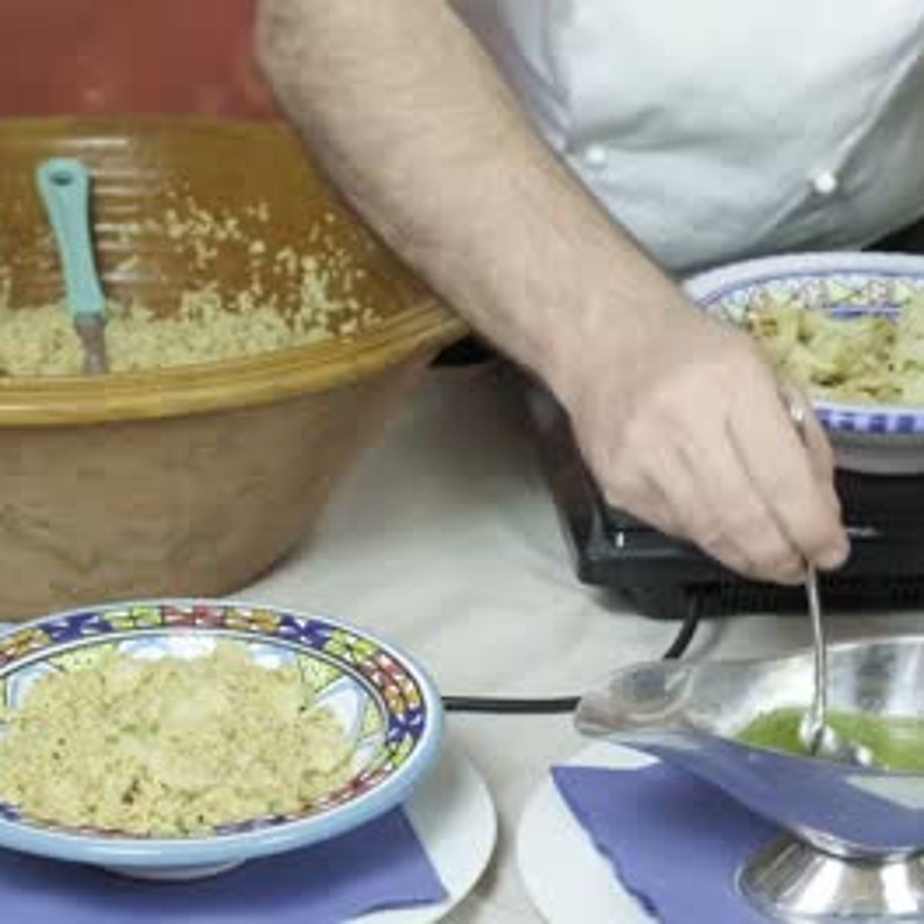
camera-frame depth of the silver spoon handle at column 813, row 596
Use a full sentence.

The photo places the silver spoon handle at column 813, row 596 at a depth of 1.57 m.

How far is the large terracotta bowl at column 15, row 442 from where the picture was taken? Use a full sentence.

Along the camera's viewing axis, the large terracotta bowl at column 15, row 442 is 1.70 m out.

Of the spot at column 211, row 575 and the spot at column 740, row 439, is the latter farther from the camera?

no

